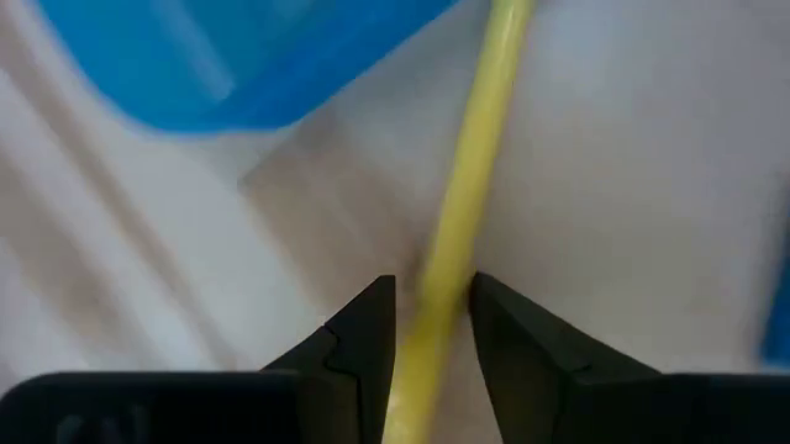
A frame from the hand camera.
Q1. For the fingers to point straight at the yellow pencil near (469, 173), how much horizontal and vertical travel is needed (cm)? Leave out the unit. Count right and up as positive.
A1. [0.7, 3.3]

